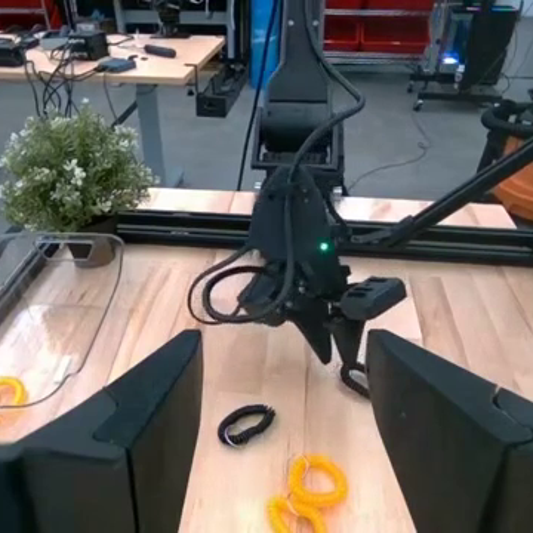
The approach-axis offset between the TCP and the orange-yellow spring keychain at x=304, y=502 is 9 inches.
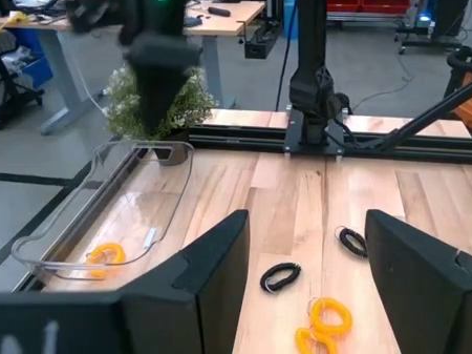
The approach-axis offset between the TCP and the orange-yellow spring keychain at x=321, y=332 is 9 inches.
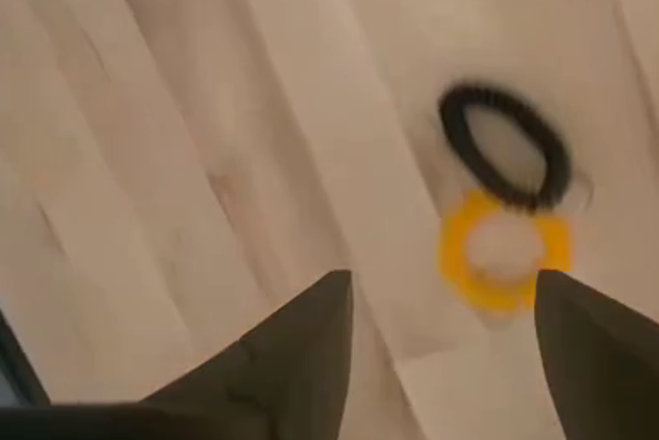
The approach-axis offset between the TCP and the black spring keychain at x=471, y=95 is 5 inches.
